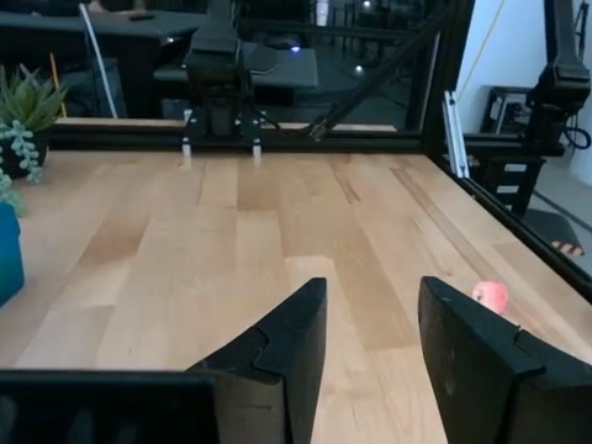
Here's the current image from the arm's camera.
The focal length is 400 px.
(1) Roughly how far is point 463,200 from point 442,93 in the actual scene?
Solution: 0.215 m.
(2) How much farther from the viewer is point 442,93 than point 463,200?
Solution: 0.107 m.
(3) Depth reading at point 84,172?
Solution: 0.568 m.
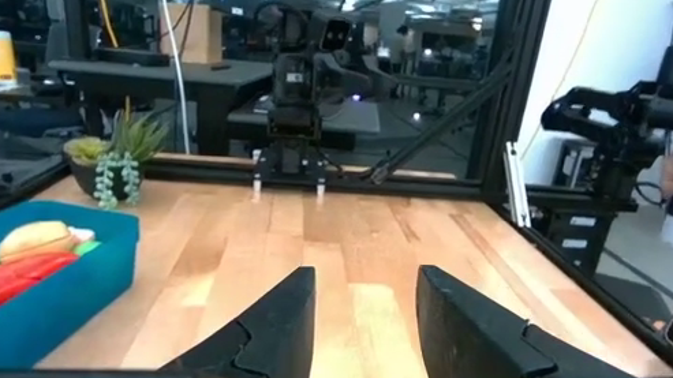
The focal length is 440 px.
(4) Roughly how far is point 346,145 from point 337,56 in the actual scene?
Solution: 0.444 m.
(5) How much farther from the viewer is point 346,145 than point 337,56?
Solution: 0.436 m.
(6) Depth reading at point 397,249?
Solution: 0.577 m.
